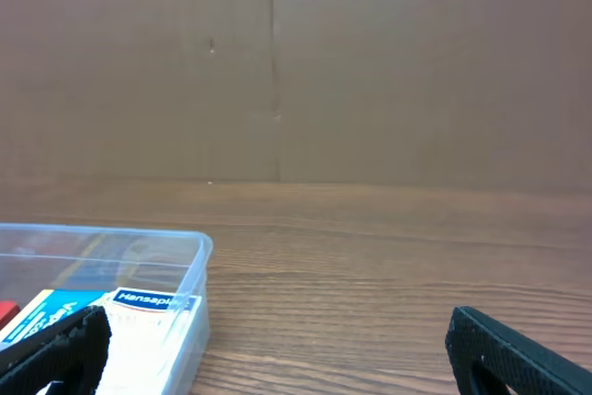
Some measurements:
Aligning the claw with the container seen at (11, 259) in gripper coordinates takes 263 mm to the left and 133 mm down.
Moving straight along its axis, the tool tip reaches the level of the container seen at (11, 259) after 221 mm.
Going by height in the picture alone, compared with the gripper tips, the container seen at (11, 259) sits higher.
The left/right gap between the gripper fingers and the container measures 263 mm to the left.
